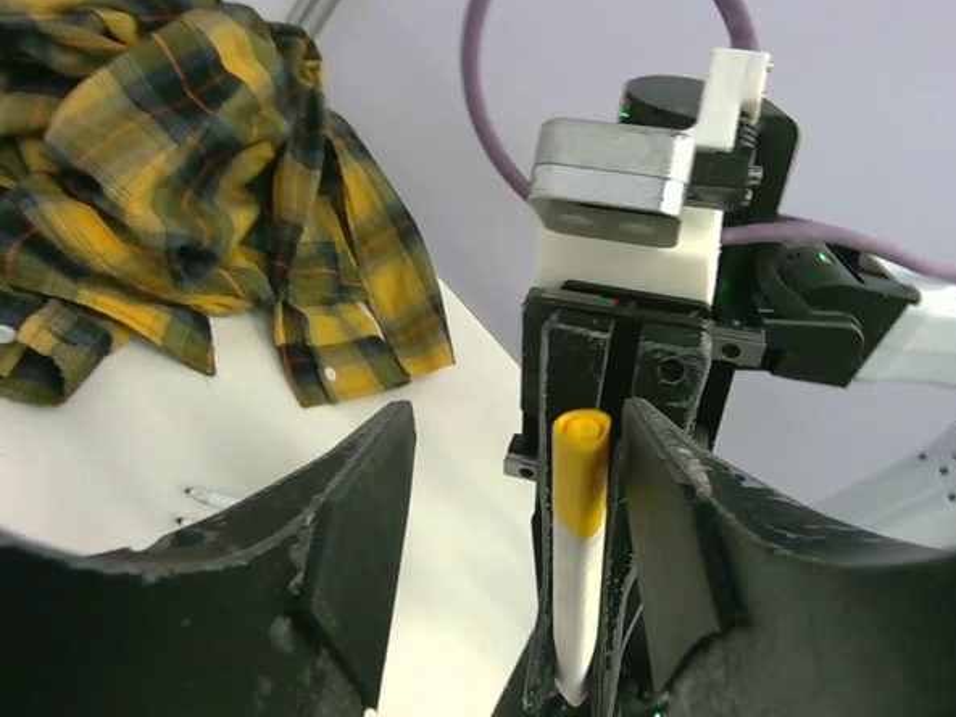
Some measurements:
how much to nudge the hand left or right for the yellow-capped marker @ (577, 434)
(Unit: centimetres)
1.3 to the right
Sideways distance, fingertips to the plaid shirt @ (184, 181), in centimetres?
22.9 to the left
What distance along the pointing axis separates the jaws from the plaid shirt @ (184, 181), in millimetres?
271
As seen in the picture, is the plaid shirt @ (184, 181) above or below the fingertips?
above
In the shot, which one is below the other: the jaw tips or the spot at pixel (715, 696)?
the spot at pixel (715, 696)
